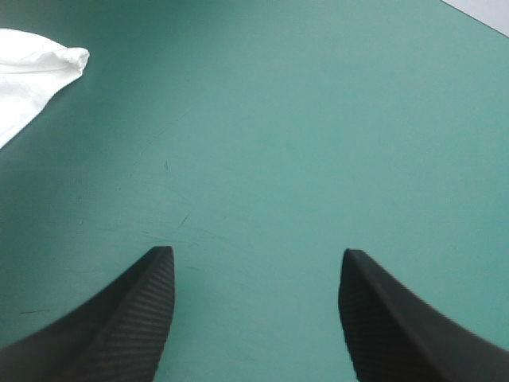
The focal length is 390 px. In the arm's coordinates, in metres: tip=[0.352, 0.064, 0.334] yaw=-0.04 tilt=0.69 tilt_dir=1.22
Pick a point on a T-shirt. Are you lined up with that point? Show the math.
T-shirt: pixel (32, 72)
Going straight down, the gripper lands at: (185, 283)
Gap right in the picture ≈ -0.152 m
Gap up in the picture ≈ 0.183 m
Picture right, in the arm's axes = (cos(yaw), sin(yaw)) = (cos(-0.04), sin(-0.04)) = (0.999, -0.040)
Picture up, in the arm's axes = (-sin(yaw), cos(yaw)) = (0.040, 0.999)
Move = gap right × picture right + gap up × picture up = -0.152 × (0.999, -0.040) + 0.183 × (0.040, 0.999) = (-0.145, 0.189) m
Goal = tip + move = (0.352, 0.064) + (-0.145, 0.189) = (0.207, 0.253) m
Length of the move = √((-0.145)² + 0.189²) = 0.238 m
Lined up (within 0.02 m)? 0.238 ≥ 0.02, so no
